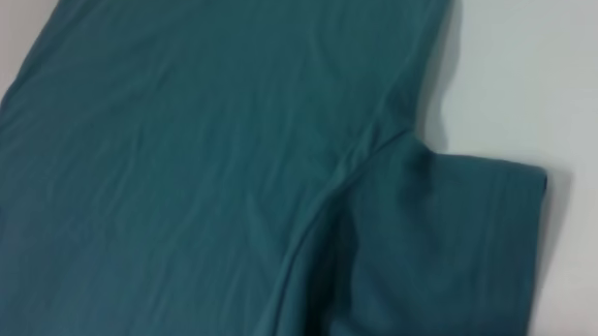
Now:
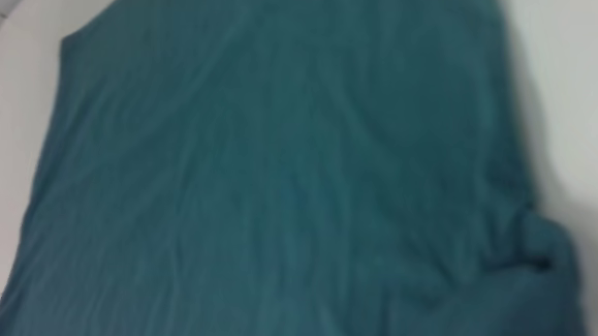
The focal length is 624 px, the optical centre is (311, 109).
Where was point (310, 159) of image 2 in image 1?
[268, 79]
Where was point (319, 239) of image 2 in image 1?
[257, 140]
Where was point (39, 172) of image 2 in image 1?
[31, 55]
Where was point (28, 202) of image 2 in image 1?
[14, 80]
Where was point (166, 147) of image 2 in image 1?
[150, 52]
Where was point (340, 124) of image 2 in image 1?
[300, 55]
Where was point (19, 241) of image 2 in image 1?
out of view
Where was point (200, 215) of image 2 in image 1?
[165, 110]
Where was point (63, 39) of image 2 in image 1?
out of view
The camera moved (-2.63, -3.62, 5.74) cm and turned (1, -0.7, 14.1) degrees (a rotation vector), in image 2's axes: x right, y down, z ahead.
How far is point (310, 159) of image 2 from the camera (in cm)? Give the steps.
In image 1: (268, 79)
Lens distortion: small
With the camera's turn undone = (268, 79) rotated by (-1, 0.7, -14.1) degrees = (271, 100)
Disparity in y = 100 - 159 = -59 px
Pixels from centre = 100 - 109 = -9 px
Depth = (focal length * move down - pixels from centre * move ahead) / disparity = (624 * (-3.62) - (-9) * 5.74) / (-59) = (-2258.88 - (-51.66)) / (-59) = -2207.22 / (-59) = 37.4 cm
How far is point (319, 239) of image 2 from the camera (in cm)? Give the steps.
In image 1: (257, 140)
Lens distortion: small
With the camera's turn undone = (257, 140) rotated by (-1, 0.7, -14.1) degrees = (275, 162)
Disparity in y = 162 - 239 = -77 px
Pixels from centre = 162 - 109 = 53 px
Depth = (focal length * move down - pixels from centre * move ahead) / disparity = (624 * (-3.62) - 53 * 5.74) / (-77) = (-2258.88 - 304.22) / (-77) = -2563.1 / (-77) = 33.3 cm
